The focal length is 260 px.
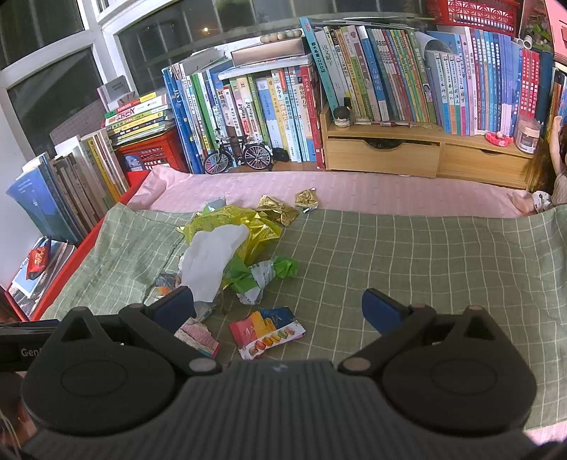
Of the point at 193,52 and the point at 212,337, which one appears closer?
the point at 212,337

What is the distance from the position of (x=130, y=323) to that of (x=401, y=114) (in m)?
0.588

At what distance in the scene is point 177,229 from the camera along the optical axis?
49.4cm

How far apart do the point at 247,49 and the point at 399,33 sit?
31.5cm

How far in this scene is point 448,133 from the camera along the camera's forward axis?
43.4cm

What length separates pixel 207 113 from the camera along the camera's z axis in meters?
0.572

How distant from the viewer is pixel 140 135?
59.2 cm

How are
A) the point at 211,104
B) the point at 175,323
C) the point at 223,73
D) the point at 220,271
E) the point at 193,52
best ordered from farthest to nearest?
the point at 193,52 → the point at 211,104 → the point at 223,73 → the point at 220,271 → the point at 175,323

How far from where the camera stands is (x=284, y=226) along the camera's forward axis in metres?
0.449

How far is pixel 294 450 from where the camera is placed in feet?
0.106

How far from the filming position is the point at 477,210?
15.12 inches

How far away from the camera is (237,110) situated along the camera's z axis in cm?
55.7

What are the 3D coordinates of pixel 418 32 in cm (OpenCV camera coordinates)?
(28.4, -40.2, 38.0)

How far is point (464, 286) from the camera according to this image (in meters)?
0.293

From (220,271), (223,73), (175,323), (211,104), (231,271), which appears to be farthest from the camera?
(211,104)

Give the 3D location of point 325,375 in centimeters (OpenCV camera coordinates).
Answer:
(1.0, 3.4, 5.2)

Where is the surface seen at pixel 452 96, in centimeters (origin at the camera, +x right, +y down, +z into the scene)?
(32.3, -24.6, 37.5)

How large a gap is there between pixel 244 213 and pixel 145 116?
40.8cm

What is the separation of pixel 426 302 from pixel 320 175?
34.3 cm

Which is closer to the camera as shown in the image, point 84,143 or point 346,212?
point 346,212

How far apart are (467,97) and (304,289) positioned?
468mm

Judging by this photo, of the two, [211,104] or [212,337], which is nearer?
[212,337]

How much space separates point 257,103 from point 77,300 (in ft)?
1.831
